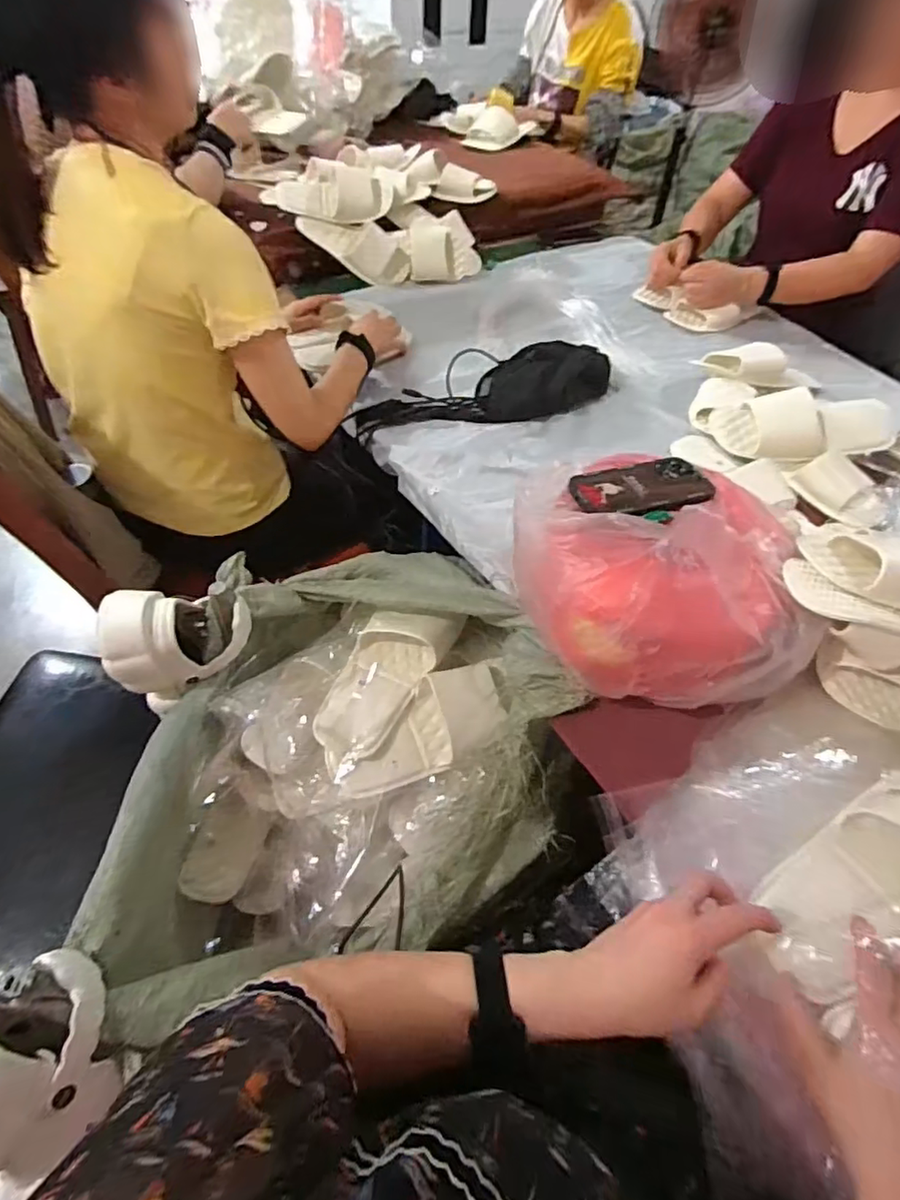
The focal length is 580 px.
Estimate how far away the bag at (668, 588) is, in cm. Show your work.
Opposite edges: (532, 618), (821, 620)
Physical size ≈ 32.5 cm
Apparent size = √((821 - 532)² + (620 - 618)²) = 289 px
Distance from the camera = focal length · physical size / apparent size = 580 · 32.5 / 289 = 65.2 cm
